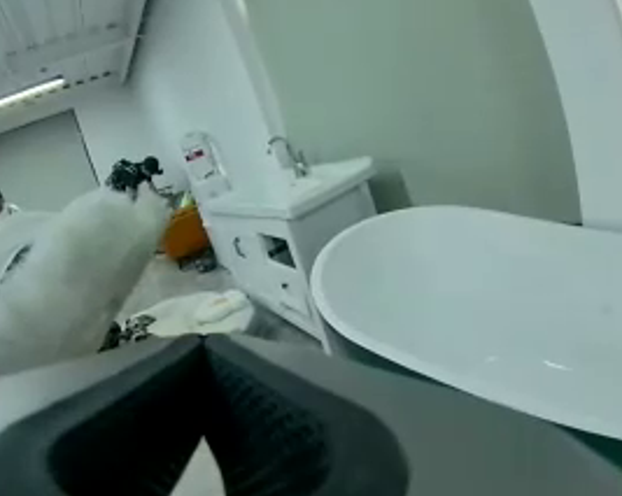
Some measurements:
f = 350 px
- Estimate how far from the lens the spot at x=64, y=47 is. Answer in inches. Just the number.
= 105.2
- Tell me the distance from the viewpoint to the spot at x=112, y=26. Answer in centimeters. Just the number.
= 285.9
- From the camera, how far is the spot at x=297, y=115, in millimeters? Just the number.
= 1959
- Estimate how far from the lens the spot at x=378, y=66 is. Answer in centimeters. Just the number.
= 137.4
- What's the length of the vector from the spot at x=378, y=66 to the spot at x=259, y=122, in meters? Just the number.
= 0.915
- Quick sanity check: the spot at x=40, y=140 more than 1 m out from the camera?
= Yes
